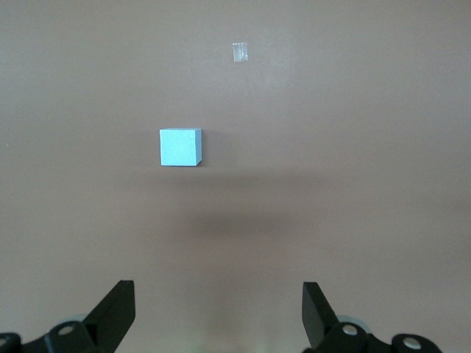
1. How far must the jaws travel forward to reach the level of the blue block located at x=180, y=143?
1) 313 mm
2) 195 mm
1
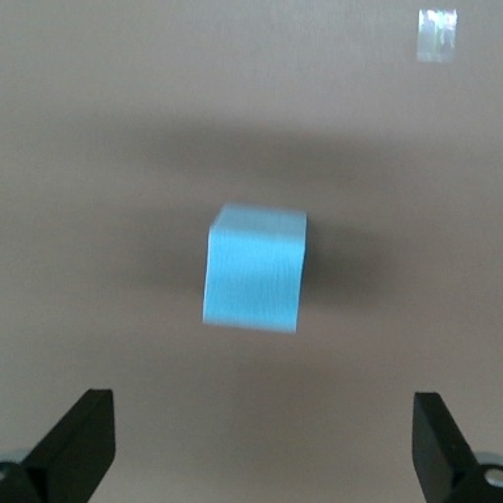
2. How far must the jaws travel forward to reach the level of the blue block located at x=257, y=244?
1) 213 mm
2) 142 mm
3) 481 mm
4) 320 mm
2
